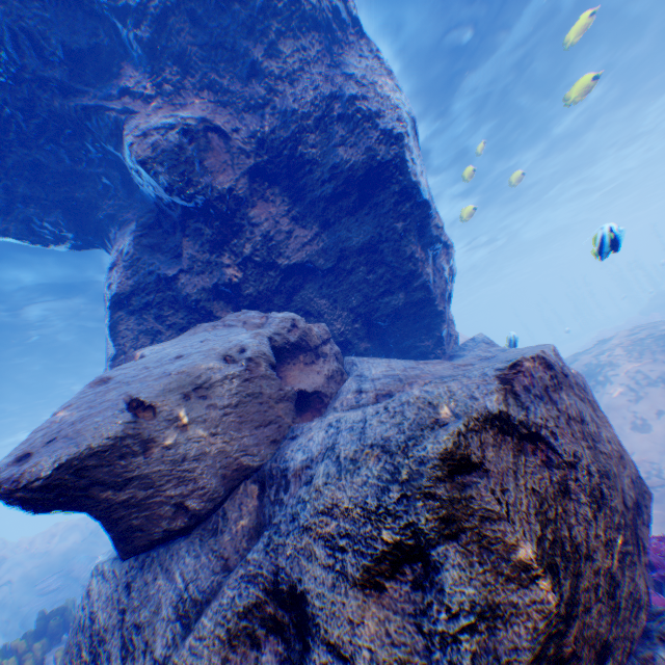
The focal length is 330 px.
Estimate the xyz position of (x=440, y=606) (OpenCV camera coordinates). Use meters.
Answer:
(0.49, 1.25, 1.52)

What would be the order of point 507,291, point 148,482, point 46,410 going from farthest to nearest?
point 507,291 → point 46,410 → point 148,482

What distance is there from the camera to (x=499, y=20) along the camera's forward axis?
35.5ft

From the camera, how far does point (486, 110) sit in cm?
1471

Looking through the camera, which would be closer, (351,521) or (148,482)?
(351,521)

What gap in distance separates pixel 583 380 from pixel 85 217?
8.30 meters

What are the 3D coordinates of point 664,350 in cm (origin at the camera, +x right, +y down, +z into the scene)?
(838, 46, 839)

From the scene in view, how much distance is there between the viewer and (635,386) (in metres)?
8.02

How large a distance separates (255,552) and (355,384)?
2.40 m

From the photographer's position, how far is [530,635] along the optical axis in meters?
1.48

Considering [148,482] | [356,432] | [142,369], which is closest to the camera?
[356,432]

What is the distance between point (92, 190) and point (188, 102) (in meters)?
2.28

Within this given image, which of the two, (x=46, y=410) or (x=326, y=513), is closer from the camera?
(x=326, y=513)

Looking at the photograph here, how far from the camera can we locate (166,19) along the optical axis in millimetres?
4613

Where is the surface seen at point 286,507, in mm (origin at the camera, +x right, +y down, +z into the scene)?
(-327, 1239, 2354)

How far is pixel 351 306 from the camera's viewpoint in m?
6.25

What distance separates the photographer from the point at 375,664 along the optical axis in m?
1.48

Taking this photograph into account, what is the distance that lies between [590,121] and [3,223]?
1061 inches

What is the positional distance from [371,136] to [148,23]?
11.3ft

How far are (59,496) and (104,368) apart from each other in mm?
24968

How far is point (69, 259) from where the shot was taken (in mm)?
12570

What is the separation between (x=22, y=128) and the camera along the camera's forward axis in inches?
184

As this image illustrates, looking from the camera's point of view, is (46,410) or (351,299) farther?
(46,410)
